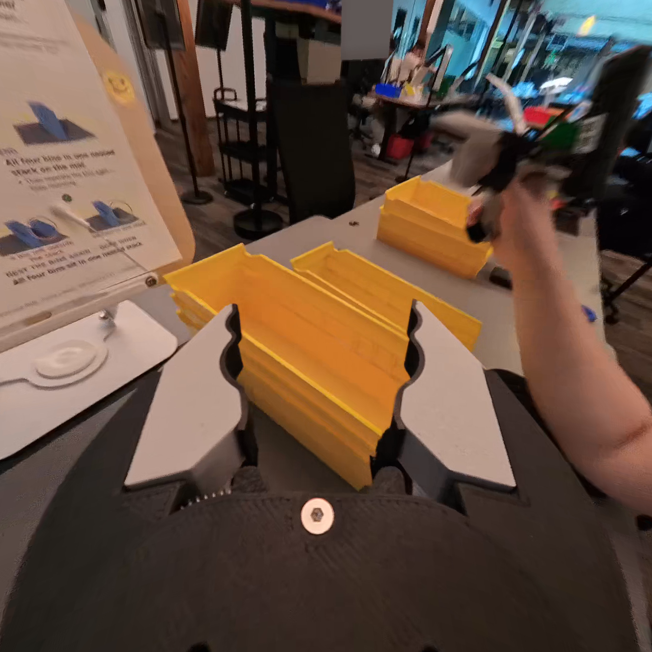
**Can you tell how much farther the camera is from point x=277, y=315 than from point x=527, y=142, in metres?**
Roughly 0.113 m.

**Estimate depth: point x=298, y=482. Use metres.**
About 0.305 m.

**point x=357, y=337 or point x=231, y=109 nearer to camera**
Point x=357, y=337, I think.

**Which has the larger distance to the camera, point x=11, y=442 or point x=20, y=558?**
Point x=11, y=442 is further.

